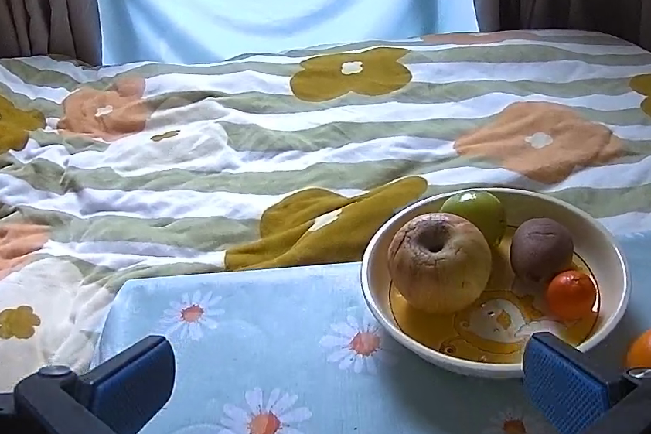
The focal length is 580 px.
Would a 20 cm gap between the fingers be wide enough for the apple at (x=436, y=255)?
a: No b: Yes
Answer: b
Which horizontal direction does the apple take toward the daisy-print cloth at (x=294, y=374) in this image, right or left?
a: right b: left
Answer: b
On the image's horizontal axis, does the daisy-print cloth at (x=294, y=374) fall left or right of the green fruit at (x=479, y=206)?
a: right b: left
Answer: b
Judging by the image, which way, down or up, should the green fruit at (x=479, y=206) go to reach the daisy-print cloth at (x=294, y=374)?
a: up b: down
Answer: b
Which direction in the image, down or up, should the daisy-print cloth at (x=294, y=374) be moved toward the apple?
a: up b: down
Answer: a
